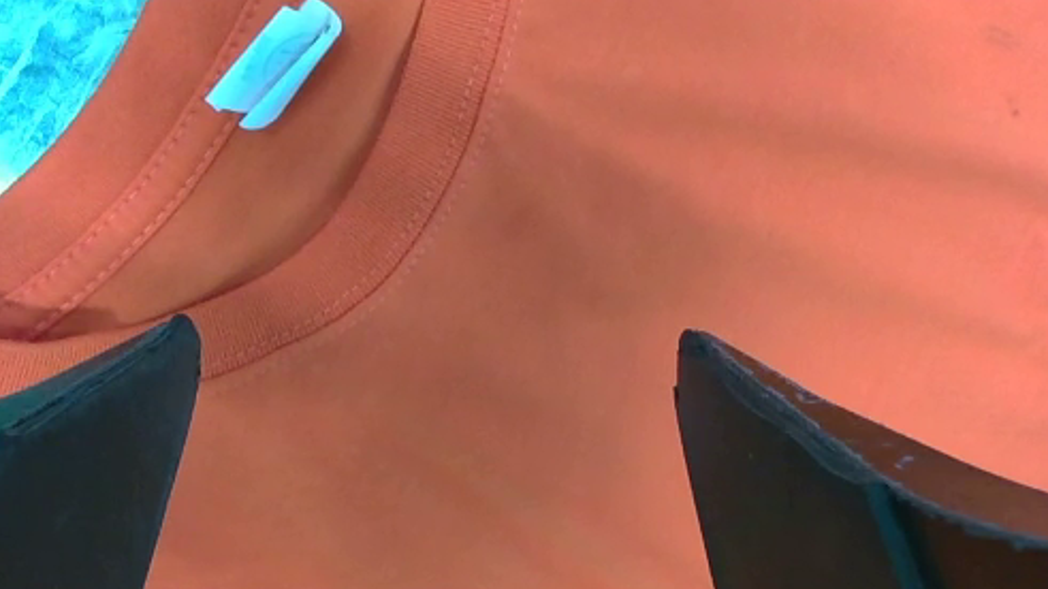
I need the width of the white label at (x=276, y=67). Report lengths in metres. 0.015 metres
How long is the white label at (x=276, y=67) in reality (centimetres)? 3.0 centimetres
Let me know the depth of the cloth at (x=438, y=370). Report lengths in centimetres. 21.9 centimetres
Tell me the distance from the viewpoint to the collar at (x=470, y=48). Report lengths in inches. 7.8 inches
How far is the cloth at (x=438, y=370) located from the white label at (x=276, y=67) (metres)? 0.089 metres
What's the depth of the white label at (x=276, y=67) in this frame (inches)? 6.9 inches
